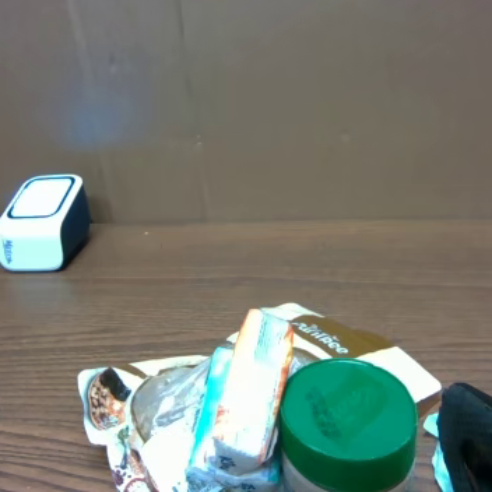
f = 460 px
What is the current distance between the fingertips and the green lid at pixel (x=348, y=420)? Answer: around 0.139 m
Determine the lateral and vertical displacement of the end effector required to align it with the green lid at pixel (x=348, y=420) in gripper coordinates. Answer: 0.058 m to the right, then 0.093 m down
